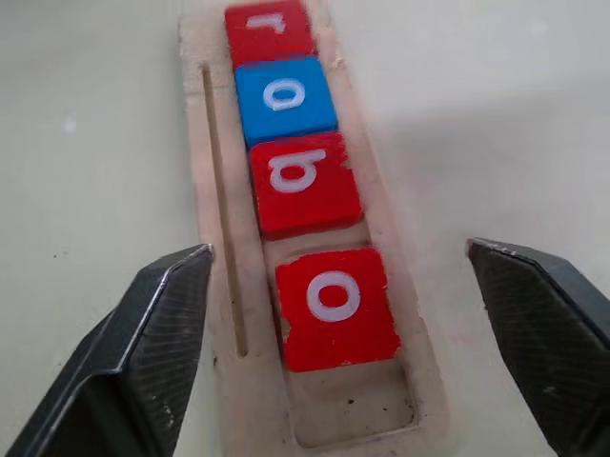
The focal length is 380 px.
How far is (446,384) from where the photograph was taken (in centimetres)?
9.9

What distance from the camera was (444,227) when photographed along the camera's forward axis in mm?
117

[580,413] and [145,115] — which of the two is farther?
[145,115]

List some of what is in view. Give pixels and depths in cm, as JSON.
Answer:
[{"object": "wooden tray", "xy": [205, 171], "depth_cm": 12.4}]

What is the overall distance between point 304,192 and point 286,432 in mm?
68

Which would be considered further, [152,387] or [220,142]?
[220,142]

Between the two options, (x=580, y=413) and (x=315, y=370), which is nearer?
(x=580, y=413)

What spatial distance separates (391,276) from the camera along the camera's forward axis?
108 mm

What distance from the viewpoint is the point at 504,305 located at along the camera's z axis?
0.270 ft

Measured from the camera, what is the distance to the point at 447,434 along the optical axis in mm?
95

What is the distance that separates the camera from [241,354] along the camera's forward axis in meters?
0.103

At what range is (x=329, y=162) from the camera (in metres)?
0.123

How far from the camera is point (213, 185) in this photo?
122 millimetres

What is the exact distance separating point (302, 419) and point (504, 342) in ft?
0.176

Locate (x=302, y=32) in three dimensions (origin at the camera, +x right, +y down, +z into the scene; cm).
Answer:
(0.1, -7.5, 14.4)

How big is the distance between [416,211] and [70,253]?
11.1 cm

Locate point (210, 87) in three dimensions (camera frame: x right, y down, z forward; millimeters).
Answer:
(-33, -52, 139)

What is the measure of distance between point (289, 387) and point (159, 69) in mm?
124
